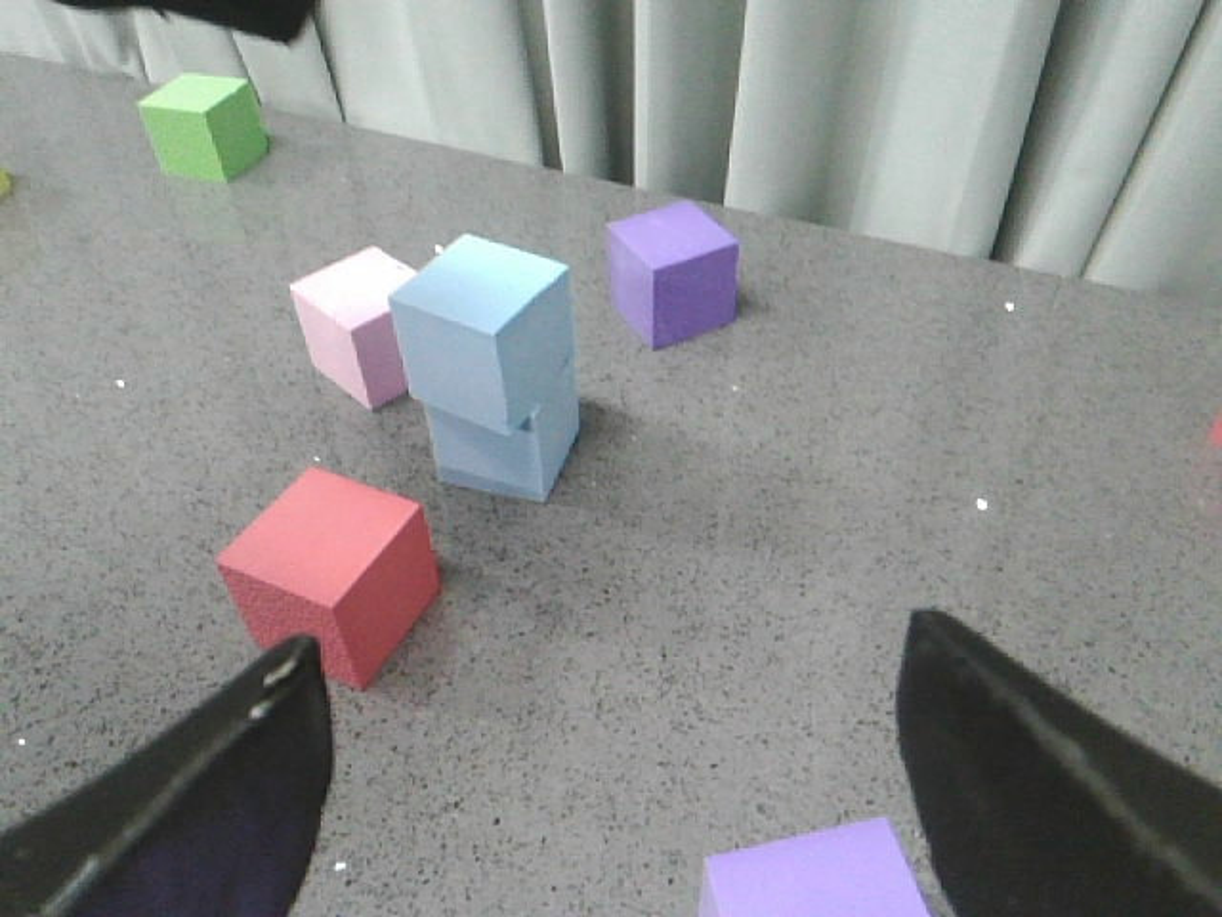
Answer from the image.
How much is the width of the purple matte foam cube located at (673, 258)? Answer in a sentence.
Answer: The width across the purple matte foam cube located at (673, 258) works out to 8.4 cm.
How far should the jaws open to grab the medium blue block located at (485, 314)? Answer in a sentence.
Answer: Side to side, the width of the medium blue block located at (485, 314) is about 9.0 cm.
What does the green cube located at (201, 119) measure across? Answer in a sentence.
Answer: Edge to edge, the green cube located at (201, 119) spans 8.7 cm.
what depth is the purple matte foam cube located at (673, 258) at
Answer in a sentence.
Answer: The camera is separated from the purple matte foam cube located at (673, 258) by 54.9 cm.
